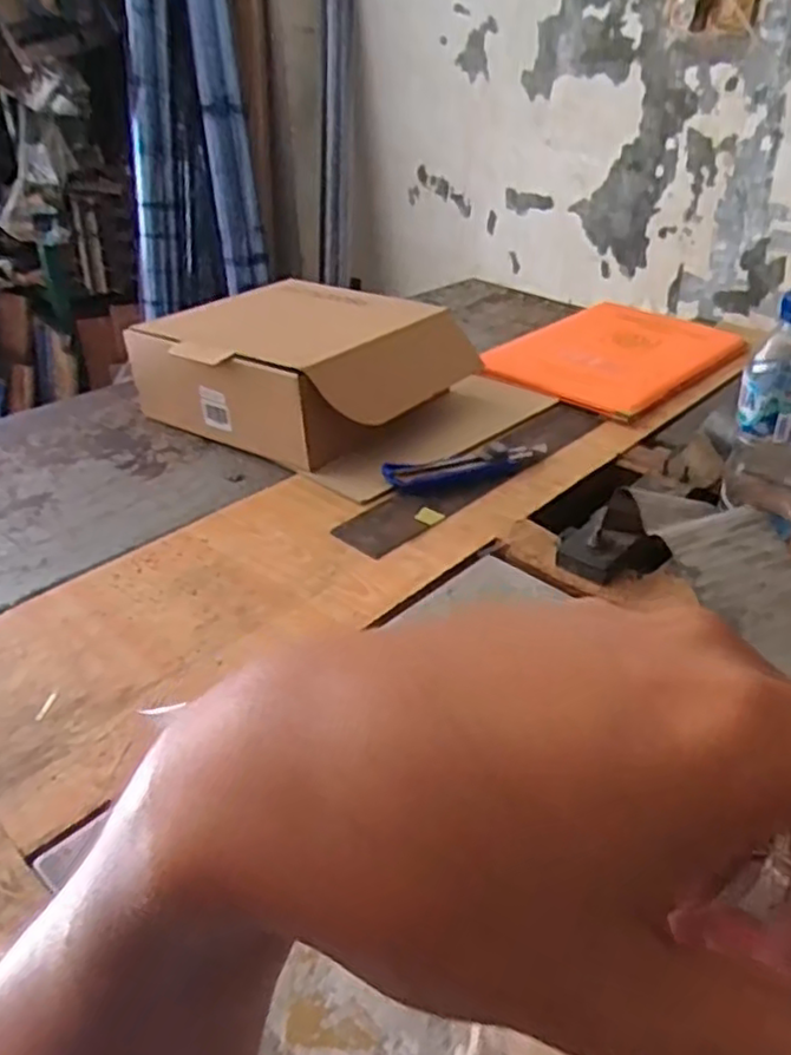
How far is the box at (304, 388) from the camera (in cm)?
89.7
